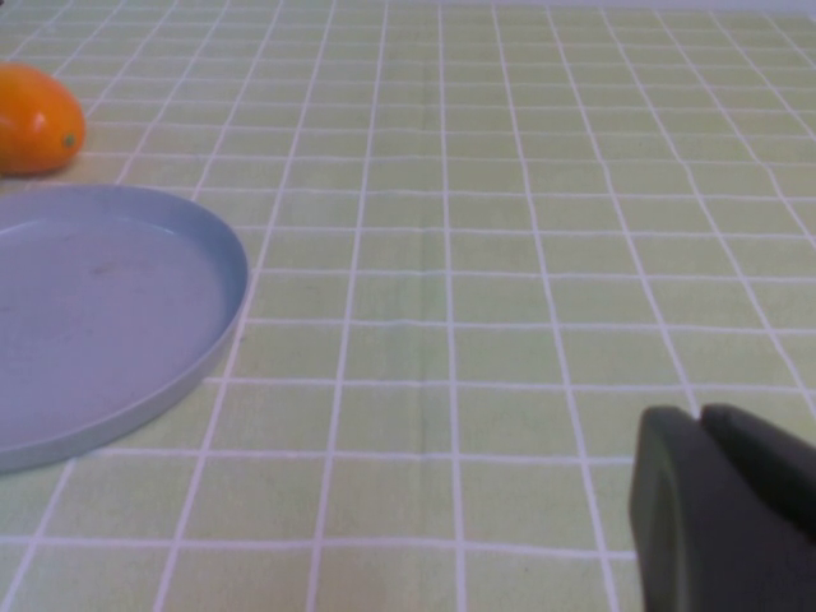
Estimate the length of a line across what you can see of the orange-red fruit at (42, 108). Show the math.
True span ≈ 6.2 cm
Opposite edges: (42, 73), (42, 171)
Apparent span = 171 - 73 = 98 px
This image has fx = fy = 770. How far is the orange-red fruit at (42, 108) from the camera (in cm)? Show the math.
Distance from the camera = focal length × true span / apparent span = 770 × 6.2 / 98 = 48.7 cm
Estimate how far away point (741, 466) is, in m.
0.095
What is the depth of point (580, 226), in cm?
47.0
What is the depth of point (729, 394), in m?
0.355
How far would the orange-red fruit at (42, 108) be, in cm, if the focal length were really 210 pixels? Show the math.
Distance from the camera = focal length × true span / apparent span = 210 × 6.2 / 98 = 13.3 cm
